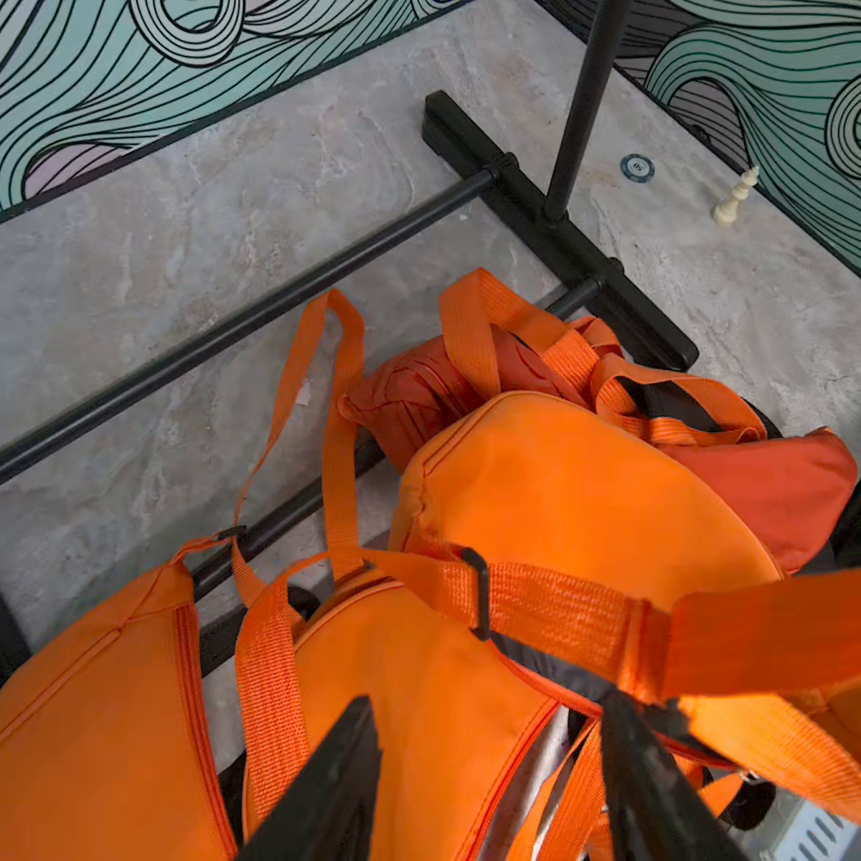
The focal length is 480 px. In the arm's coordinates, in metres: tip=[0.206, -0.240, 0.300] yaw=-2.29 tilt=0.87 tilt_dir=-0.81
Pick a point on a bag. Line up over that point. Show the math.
Bag: pixel (417, 714)
Going straight down, the gripper lands at: (451, 673)
Offset right in the image ≈ -0.019 m
Offset up in the image ≈ -0.021 m
Image right, in the arm's axes = (cos(yaw), sin(yaw)) = (cos(-2.29), sin(-2.29)) = (-0.659, -0.752)
Image up, in the arm's axes = (-sin(yaw), cos(yaw)) = (0.752, -0.659)
Move = offset right × image right + offset up × image up = -0.019 × (-0.659, -0.752) + (-0.021) × (0.752, -0.659) = (-0.003, 0.028) m
Target = tip + move = (0.206, -0.240) + (-0.003, 0.028) = (0.203, -0.212) m
Length of the move = √((-0.003)² + 0.028²) = 0.028 m
Lined up already (within 0.02 m)? 0.028 ≥ 0.02, so no
